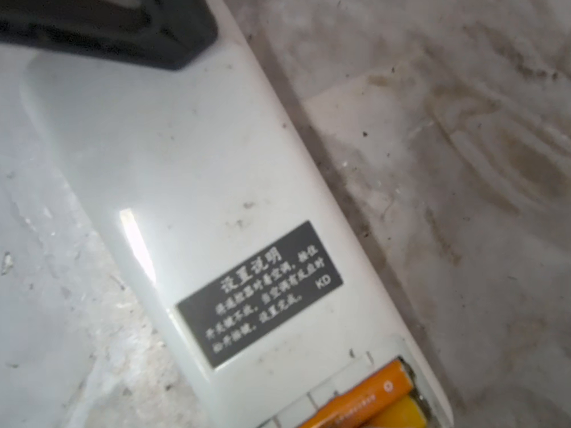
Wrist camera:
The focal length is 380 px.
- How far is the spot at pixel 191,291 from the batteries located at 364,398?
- 49 mm
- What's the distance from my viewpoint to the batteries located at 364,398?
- 93 mm
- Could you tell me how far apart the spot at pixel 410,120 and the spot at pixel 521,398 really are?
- 88 mm
